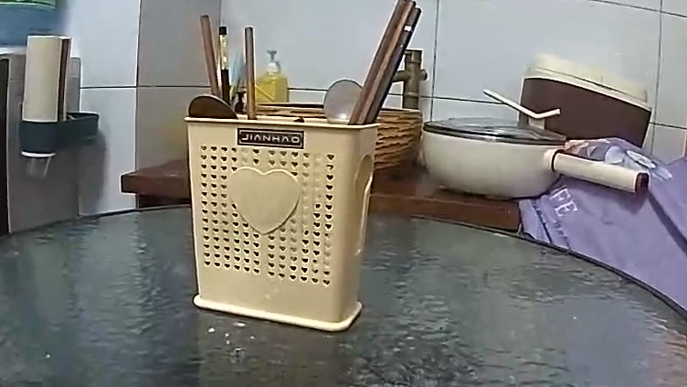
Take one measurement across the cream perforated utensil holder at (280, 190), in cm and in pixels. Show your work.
Actual size ≈ 15.8 cm
Edges: (266, 318), (282, 118)
Size in the image = √((282 - 266)² + (318 - 118)²) = 201 px
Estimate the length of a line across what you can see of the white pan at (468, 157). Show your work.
Actual size ≈ 12.3 cm
Edges: (530, 196), (537, 129)
Size in the image = √((537 - 530)² + (196 - 129)²) = 67 px
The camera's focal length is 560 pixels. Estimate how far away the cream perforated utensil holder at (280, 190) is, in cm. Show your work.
Depth = focal length × actual size / size in the image = 560 × 15.8 / 201 = 44.0 cm
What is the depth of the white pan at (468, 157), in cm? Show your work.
Depth = focal length × actual size / size in the image = 560 × 12.3 / 67 = 102.8 cm
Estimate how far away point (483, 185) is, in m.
0.99
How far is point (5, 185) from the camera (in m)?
0.96
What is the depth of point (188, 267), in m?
0.56
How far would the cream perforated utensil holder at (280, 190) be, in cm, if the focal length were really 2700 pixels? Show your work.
Depth = focal length × actual size / size in the image = 2700 × 15.8 / 201 = 212.2 cm
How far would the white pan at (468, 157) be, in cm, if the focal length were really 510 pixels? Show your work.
Depth = focal length × actual size / size in the image = 510 × 12.3 / 67 = 93.6 cm
